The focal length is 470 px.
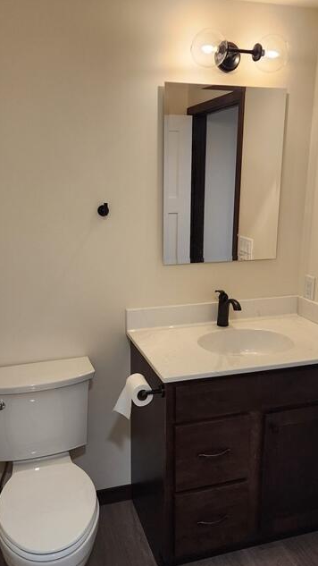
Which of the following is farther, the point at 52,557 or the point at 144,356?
the point at 144,356

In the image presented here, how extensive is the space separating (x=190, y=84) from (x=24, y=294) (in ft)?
3.80

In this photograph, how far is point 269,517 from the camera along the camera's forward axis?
198 centimetres

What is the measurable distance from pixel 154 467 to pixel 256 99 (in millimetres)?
1684

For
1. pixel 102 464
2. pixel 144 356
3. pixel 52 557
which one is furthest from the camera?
pixel 102 464

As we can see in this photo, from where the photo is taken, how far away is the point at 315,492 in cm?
203

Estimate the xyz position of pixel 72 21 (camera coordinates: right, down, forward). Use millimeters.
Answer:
(-345, -1042, 1863)

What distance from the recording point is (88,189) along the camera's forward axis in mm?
2005

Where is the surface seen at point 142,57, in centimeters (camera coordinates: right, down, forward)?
(-7, -95, 197)

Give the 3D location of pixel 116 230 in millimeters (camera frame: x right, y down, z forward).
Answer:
(-190, -235, 2081)

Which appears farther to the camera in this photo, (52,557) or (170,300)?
(170,300)

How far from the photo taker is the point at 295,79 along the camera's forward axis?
221cm

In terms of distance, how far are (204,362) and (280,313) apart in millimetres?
789

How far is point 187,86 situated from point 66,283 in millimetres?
1002

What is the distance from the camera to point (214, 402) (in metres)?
1.78

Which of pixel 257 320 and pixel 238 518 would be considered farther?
pixel 257 320

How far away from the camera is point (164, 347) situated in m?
1.98

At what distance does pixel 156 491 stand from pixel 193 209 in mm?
1224

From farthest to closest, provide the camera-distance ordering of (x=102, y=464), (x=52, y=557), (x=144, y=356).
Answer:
1. (x=102, y=464)
2. (x=144, y=356)
3. (x=52, y=557)

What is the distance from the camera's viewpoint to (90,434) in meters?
2.23

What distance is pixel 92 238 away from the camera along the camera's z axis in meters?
2.05

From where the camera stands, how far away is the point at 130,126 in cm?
201

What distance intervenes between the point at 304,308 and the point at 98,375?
110 cm
